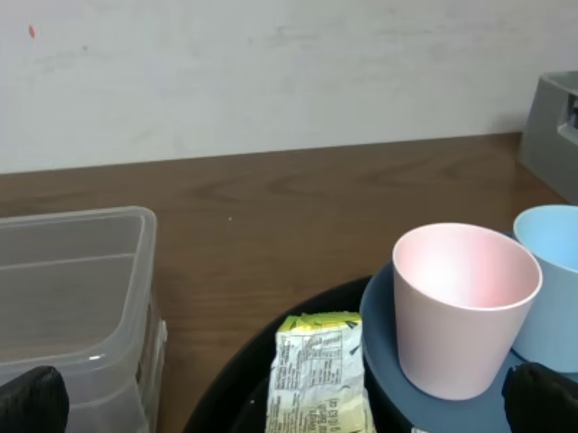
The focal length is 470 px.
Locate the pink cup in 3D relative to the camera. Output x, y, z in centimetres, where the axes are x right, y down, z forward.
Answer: 11.0, 3.3, 28.5
